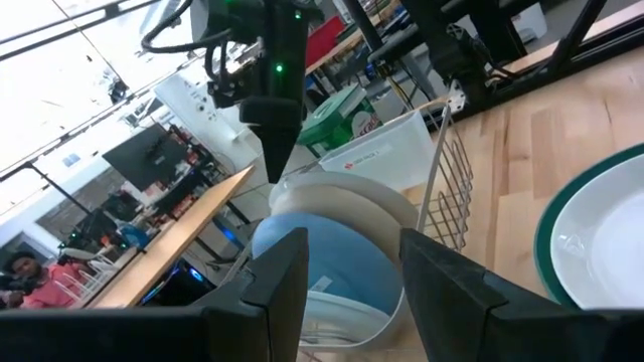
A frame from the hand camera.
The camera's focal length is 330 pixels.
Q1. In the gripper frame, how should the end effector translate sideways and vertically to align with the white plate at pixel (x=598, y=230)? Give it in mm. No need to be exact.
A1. To center the white plate at pixel (x=598, y=230) on the tool axis, the gripper moves 248 millimetres right and 91 millimetres down.

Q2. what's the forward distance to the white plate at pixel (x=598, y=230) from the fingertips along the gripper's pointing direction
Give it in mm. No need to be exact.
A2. 177 millimetres along the approach axis.

